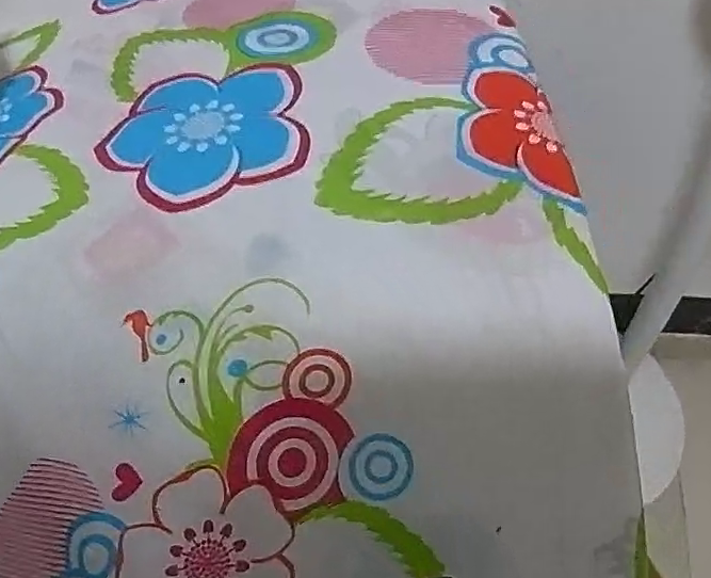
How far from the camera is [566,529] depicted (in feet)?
0.444

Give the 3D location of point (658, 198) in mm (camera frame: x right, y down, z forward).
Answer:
(390, -127, 773)

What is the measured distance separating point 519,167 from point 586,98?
536 millimetres

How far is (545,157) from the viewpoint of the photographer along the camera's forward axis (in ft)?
0.695

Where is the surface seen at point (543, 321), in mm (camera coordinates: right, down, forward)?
(50, 7, 170)

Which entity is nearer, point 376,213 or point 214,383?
point 214,383

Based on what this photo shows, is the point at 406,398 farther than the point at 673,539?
No

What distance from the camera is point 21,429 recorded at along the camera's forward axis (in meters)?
0.156

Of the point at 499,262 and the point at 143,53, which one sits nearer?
the point at 499,262

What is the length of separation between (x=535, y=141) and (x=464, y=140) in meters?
0.025

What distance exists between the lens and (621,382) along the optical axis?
15.9 centimetres

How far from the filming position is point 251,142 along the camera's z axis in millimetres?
223

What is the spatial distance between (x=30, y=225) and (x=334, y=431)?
0.132 metres

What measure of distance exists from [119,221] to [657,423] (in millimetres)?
850

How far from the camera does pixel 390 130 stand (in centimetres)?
22.2

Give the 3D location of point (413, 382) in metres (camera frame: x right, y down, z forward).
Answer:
(0.014, 0.022, 0.160)

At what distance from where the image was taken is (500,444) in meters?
0.149

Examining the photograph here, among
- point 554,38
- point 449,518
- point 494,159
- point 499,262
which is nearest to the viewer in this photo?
point 449,518

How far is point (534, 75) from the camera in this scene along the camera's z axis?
248 mm

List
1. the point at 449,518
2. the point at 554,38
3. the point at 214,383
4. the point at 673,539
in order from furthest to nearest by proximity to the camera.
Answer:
the point at 673,539 > the point at 554,38 > the point at 214,383 > the point at 449,518

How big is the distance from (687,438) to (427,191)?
2.815 feet

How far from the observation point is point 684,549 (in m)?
0.772

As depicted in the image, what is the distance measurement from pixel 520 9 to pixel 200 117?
1.554ft
